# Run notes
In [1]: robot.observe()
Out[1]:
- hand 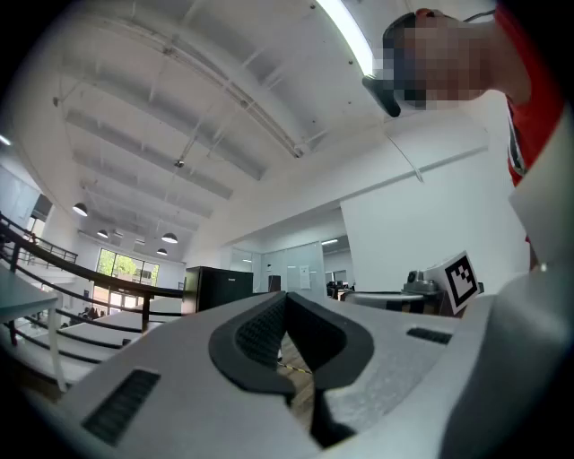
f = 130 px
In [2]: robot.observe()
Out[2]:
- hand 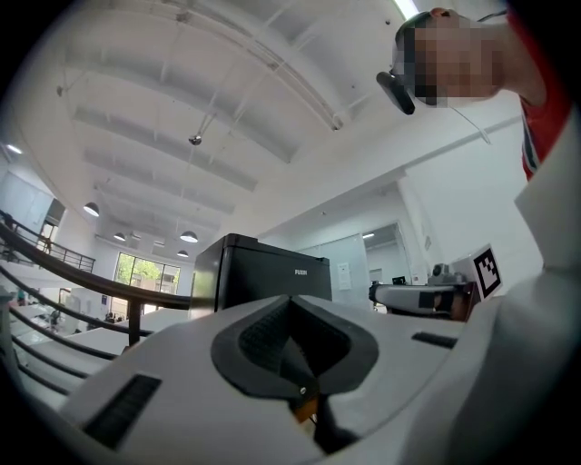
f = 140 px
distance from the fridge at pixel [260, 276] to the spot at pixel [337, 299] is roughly 12.1 feet
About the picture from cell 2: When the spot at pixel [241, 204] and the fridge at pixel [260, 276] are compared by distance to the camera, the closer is the fridge at pixel [260, 276].
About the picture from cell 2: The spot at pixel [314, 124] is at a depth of 7.0 feet.
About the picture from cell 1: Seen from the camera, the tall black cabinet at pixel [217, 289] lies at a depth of 2.6 feet.
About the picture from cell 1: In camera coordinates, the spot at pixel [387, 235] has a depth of 4.3 feet.
